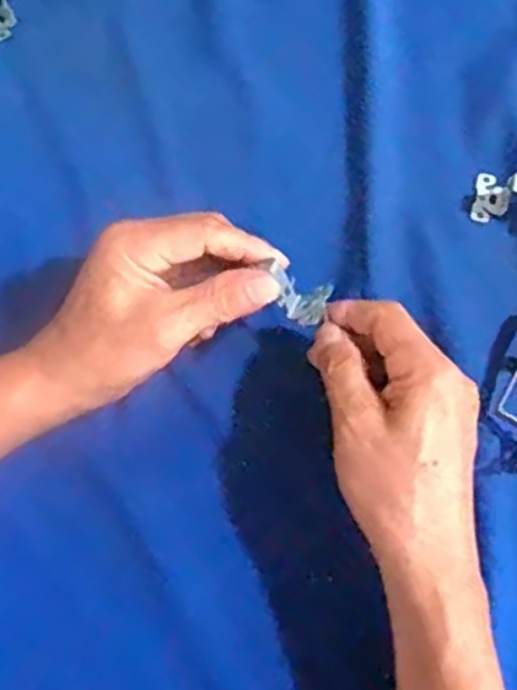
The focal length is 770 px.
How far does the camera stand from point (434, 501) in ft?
1.145

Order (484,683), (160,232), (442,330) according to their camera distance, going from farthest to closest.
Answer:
(442,330)
(160,232)
(484,683)

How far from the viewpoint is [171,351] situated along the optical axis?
389mm

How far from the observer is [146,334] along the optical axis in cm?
38.3

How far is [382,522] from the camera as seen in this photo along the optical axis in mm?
358

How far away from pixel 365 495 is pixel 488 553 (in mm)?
98

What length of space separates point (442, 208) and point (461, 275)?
45 millimetres

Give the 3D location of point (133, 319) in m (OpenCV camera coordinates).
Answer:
(-0.060, -0.013, 0.379)

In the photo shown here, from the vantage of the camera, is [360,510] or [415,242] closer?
[360,510]

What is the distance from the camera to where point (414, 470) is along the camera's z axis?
0.351 meters

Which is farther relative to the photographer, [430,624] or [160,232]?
[160,232]

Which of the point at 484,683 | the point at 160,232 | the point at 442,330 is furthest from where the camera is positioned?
the point at 442,330

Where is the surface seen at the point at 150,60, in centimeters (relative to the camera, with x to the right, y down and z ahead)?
(-7.4, -19.5, 51.0)

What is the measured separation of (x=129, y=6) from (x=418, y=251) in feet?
0.877

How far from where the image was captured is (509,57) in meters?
0.490

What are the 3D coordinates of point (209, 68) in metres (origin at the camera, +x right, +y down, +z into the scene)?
(-0.034, -0.189, 0.509)

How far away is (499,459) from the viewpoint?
1.383 feet

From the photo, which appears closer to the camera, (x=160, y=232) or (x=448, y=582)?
(x=448, y=582)

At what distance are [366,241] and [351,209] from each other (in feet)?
0.077

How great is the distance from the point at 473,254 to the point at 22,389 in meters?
0.263

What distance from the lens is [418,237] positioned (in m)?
0.462

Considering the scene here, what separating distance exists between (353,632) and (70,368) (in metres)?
0.189

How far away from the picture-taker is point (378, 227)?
463 mm
